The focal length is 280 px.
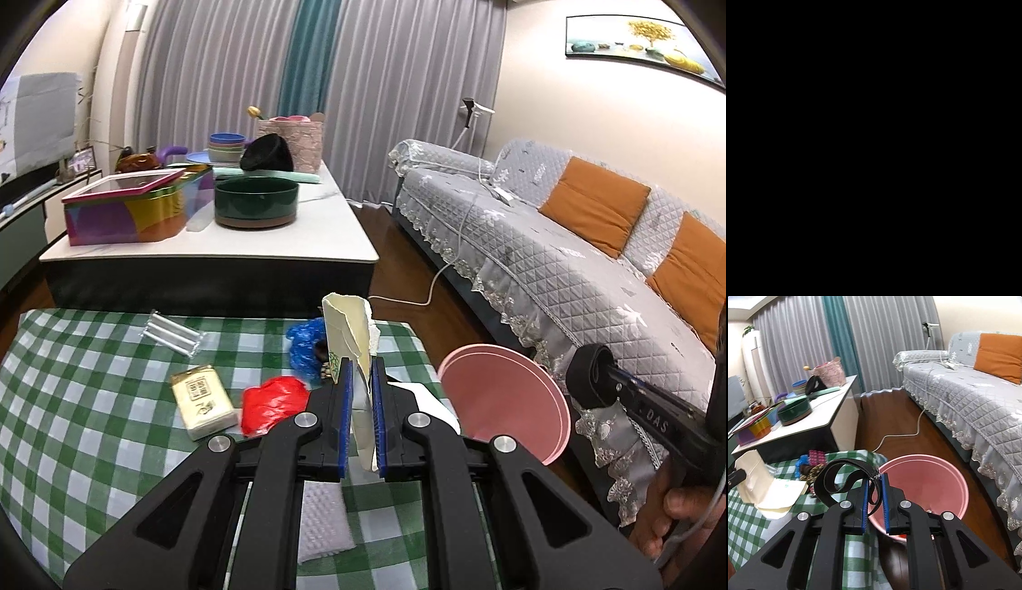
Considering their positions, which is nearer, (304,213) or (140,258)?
(140,258)

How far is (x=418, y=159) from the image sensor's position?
5.071 ft

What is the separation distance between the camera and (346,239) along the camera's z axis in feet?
1.346

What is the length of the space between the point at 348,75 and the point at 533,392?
7.152 feet

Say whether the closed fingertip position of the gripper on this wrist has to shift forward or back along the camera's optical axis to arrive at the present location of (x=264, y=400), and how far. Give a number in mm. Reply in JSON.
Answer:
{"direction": "forward", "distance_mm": 113}

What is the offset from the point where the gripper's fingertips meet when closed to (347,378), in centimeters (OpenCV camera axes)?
(-0.6, -0.3, -2.5)

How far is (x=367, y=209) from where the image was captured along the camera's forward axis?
6.825 feet

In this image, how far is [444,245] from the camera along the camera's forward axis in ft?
3.784

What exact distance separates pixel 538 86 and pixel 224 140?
6.806ft

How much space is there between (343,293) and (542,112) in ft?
6.594

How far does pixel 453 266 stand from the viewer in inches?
41.96

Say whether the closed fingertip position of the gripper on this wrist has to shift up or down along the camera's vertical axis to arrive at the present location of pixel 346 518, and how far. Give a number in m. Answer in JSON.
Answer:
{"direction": "down", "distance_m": 0.142}

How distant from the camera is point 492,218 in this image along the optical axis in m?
0.849

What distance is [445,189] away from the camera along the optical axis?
1.156 metres

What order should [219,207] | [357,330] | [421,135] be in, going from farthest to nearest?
[421,135]
[219,207]
[357,330]

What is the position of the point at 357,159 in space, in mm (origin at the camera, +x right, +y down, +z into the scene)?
(-45, -1054, 1981)

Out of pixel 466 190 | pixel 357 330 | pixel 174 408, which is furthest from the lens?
pixel 466 190

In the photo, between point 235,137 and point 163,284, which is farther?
point 235,137

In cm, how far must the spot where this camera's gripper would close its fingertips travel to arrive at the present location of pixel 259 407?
16.1

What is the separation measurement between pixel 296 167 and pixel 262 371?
0.683 meters

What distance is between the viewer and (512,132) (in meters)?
1.671

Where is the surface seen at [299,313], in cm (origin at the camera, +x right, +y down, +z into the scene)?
(-8.9, 2.5, 38.6)

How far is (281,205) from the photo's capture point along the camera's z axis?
393 millimetres

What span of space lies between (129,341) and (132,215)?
175 millimetres

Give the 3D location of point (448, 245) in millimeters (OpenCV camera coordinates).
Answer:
(357, -211, 1112)

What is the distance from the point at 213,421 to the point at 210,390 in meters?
0.033

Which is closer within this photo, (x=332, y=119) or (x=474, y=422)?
(x=474, y=422)
